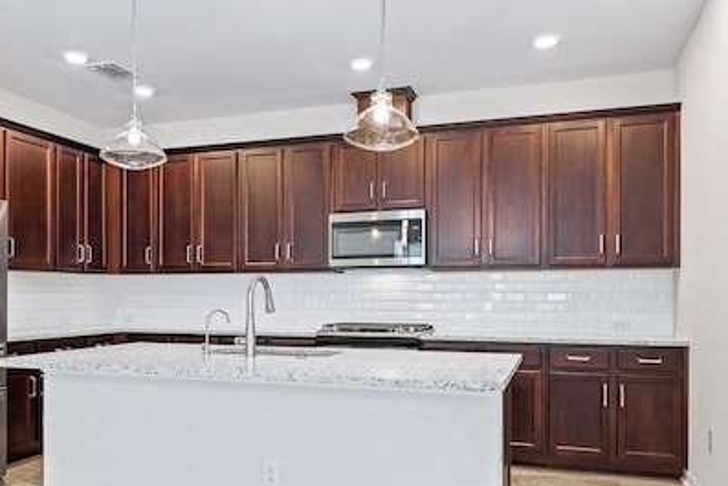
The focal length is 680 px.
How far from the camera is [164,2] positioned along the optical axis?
3569 mm

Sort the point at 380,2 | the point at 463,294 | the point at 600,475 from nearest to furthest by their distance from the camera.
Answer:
1. the point at 380,2
2. the point at 600,475
3. the point at 463,294

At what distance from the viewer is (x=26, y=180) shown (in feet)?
15.9

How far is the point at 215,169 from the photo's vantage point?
221 inches

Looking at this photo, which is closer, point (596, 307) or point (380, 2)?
point (380, 2)

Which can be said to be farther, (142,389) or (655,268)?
(655,268)

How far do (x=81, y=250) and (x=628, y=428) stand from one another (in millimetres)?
4231

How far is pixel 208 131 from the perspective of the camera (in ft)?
19.3

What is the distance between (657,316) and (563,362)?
34.4 inches

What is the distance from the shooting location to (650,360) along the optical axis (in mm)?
4388

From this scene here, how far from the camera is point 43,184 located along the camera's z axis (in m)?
5.01

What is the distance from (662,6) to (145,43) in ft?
9.52

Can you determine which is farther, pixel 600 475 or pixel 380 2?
pixel 600 475

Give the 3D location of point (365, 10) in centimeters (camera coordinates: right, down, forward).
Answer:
(0, -124, 374)

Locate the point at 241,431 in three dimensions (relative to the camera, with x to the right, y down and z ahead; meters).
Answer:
(-0.52, 0.80, 2.79)

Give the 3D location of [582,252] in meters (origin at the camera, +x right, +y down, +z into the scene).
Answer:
(1.48, 0.07, 4.81)

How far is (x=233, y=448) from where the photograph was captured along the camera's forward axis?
279 centimetres

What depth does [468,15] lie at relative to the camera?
387cm

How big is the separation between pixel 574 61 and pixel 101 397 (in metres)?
3.59

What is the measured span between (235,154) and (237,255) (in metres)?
0.83

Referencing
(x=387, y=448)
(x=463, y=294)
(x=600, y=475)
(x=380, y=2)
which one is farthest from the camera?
(x=463, y=294)

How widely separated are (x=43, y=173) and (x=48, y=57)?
1.07 m

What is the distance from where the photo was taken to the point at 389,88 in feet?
16.6
